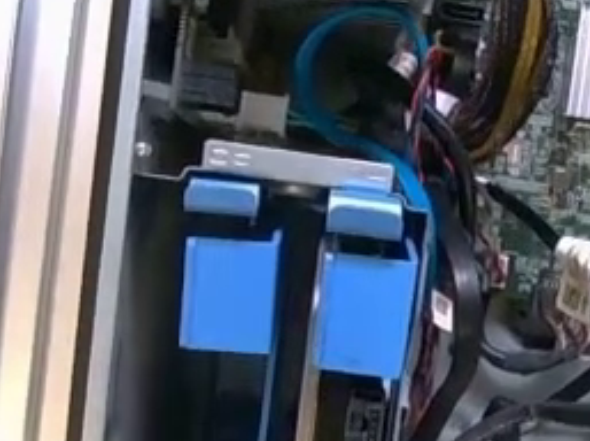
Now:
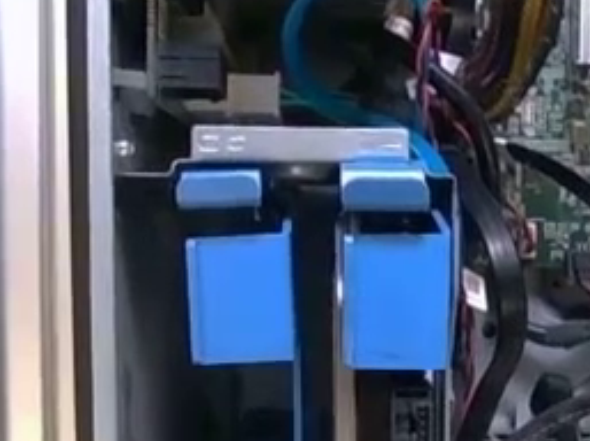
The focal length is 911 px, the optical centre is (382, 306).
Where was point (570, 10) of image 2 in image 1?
[564, 65]
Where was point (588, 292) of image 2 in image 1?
[549, 326]
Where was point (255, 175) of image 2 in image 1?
[255, 189]
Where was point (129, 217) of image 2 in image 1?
[140, 209]
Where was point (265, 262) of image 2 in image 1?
[254, 266]
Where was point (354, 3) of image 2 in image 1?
[364, 41]
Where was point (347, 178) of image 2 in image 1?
[334, 202]
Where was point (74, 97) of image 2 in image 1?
[106, 103]
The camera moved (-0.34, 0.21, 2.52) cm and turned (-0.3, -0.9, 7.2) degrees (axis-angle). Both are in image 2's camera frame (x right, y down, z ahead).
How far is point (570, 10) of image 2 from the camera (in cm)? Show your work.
Same point in image 1: (564, 65)
Lens distortion: small
Without the rotation = (564, 65) rotated by (0.3, 0.9, -7.2) degrees = (547, 37)
Parallax in y = 37 − 10 = 27 px
Pixels from centre = 37 − 306 = -269 px
Depth = (focal length × move down − pixels from centre × move ahead) ÷ parallax = (911 × 0.21 − (-269) × 2.52) ÷ 27 = (191.31 − (-677.88)) ÷ 27 = 869.19 ÷ 27 = 32.2 cm
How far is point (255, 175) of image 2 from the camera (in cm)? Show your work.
Same point in image 1: (255, 189)
Lens distortion: small
Without the rotation = (255, 189) rotated by (0.3, 0.9, -7.2) degrees = (256, 200)
Parallax in y = 200 − 175 = 25 px
Pixels from centre = 200 − 306 = -106 px
Depth = (focal length × move down − pixels from centre × move ahead) ÷ parallax = (911 × 0.21 − (-106) × 2.52) ÷ 25 = (191.31 − (-267.12)) ÷ 25 = 458.43 ÷ 25 = 18.3 cm
